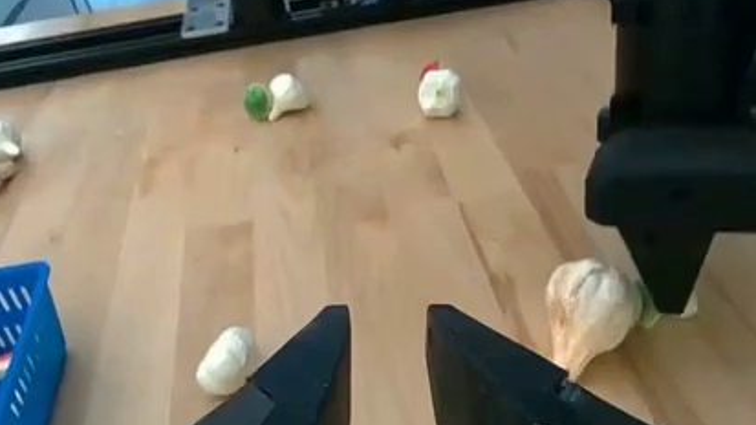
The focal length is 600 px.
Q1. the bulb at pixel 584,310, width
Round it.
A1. 5 cm.

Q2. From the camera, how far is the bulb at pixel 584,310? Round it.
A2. 29 cm.

